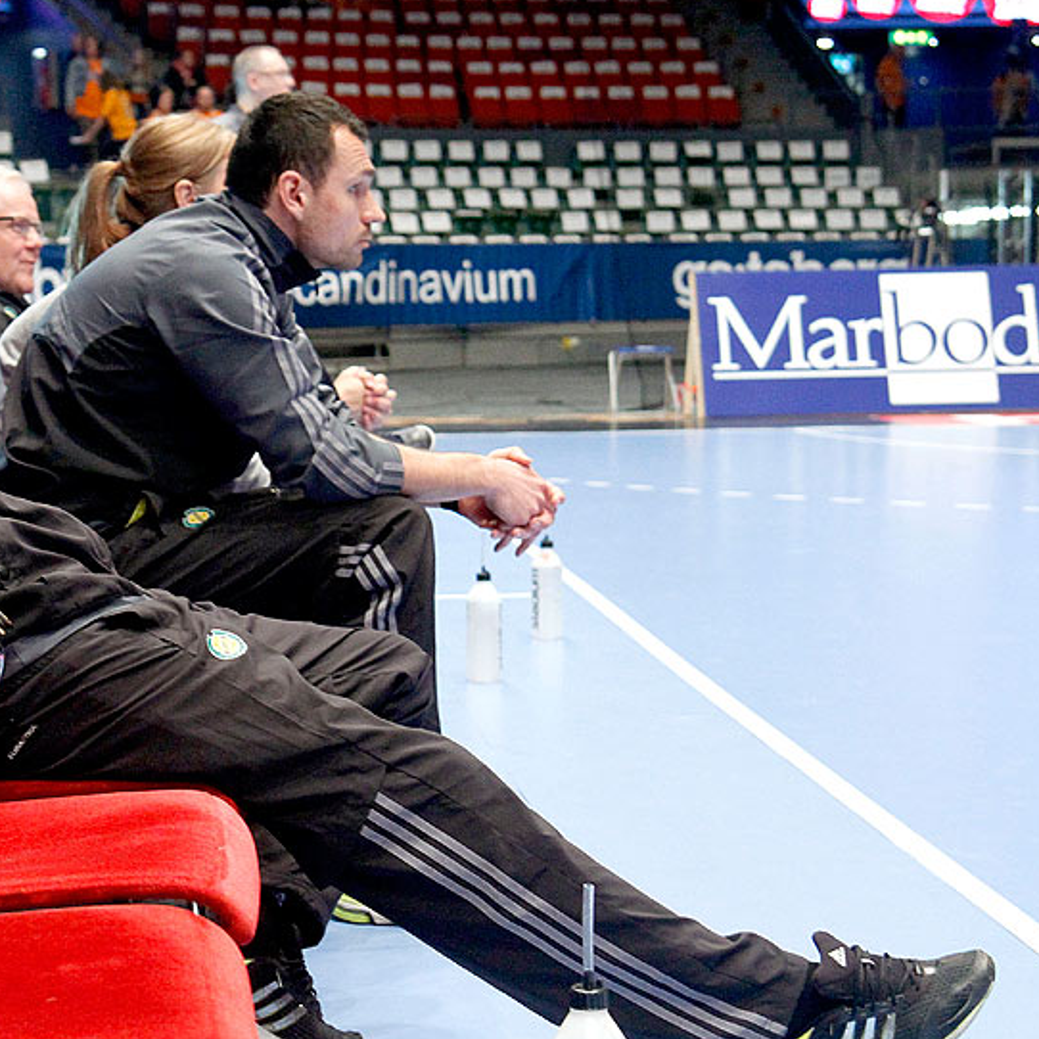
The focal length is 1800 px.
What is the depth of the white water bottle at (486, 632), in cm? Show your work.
Edges: (483, 565), (483, 684)
True size ≈ 33.1 cm
Size in the image = 684 - 565 = 119 px
Distance = focal length · true size / size in the image = 1800 · 33.1 / 119 = 500.7 cm
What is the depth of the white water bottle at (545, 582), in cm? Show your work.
Edges: (547, 536), (548, 640)
True size ≈ 32.3 cm
Size in the image = √((548 - 547)² + (640 - 536)²) = 104 px
Distance = focal length · true size / size in the image = 1800 · 32.3 / 104 = 559.0 cm
